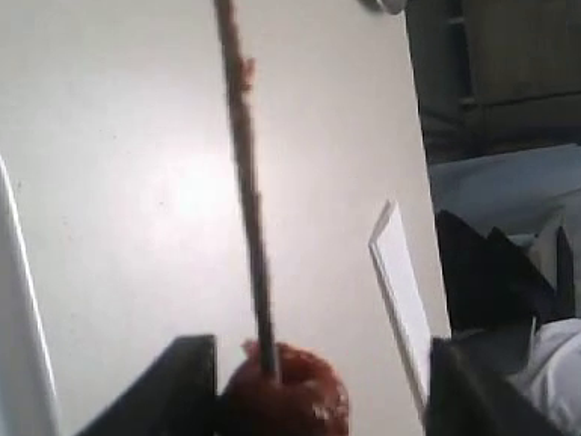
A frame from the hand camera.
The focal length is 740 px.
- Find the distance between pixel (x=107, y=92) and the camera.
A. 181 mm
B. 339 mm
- B
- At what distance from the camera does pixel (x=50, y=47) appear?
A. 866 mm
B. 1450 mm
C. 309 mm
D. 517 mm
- C
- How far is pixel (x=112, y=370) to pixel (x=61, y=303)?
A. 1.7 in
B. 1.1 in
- A
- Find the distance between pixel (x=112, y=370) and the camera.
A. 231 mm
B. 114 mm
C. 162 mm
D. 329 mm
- D
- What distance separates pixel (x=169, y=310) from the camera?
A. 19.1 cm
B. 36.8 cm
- B
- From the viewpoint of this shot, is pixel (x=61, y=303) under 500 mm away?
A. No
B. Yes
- B
